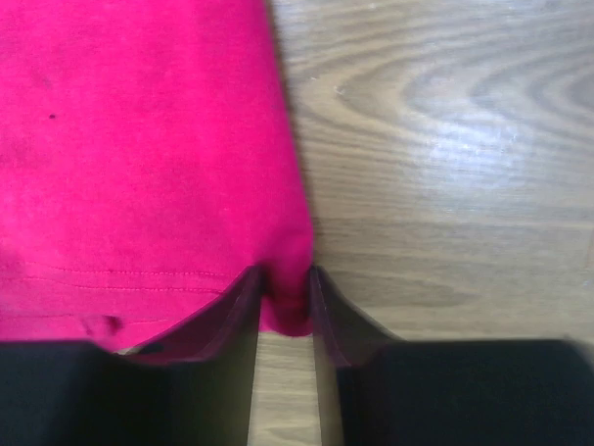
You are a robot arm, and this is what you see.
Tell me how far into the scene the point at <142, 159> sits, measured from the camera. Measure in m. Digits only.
0.135
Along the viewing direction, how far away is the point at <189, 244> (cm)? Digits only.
14.8
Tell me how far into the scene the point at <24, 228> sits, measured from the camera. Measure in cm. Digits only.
15.3
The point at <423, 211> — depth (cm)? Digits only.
13.3
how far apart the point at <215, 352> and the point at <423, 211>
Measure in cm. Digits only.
8.8
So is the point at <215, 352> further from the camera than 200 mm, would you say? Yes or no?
No.
